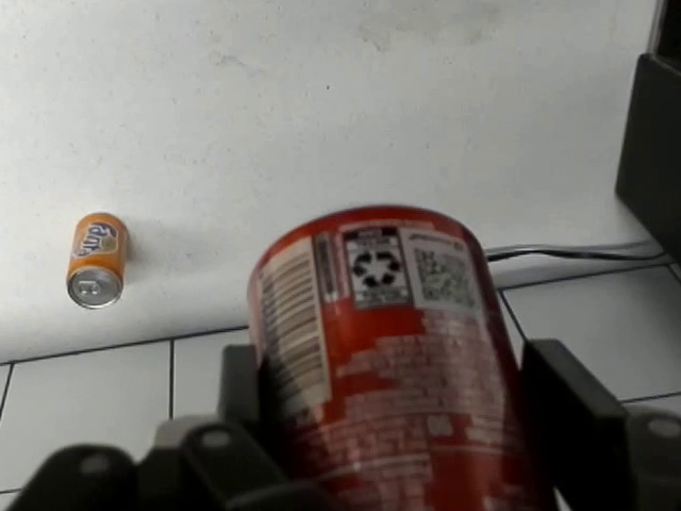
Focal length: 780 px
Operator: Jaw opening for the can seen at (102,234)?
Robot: Best guess: 5.5 cm.
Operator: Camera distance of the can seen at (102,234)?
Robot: About 81.3 cm.
